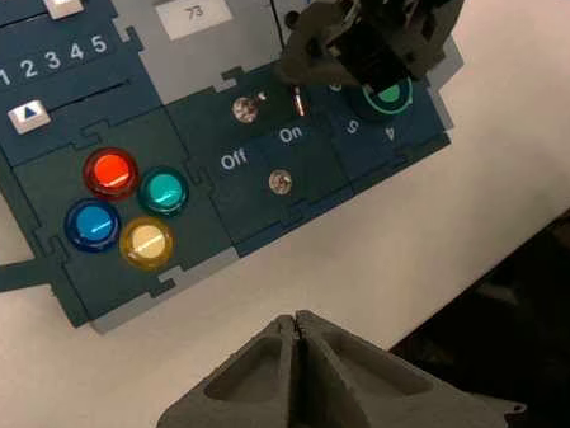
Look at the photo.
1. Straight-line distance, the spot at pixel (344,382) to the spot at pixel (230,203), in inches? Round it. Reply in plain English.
Taking depth into account, the spot at pixel (344,382) and the spot at pixel (230,203) are 11in apart.
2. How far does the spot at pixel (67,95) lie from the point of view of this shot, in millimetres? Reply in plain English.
The spot at pixel (67,95) lies at roughly 329mm from the camera.
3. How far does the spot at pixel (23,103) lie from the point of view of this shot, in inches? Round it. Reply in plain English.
The spot at pixel (23,103) appears at a camera distance of 13in.
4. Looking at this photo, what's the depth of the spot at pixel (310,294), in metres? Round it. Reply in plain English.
The range from the camera to the spot at pixel (310,294) is 0.47m.
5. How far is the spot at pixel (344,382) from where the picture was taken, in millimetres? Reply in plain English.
From the viewpoint of this photo, the spot at pixel (344,382) is 93mm away.
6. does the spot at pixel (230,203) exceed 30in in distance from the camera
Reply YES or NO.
NO
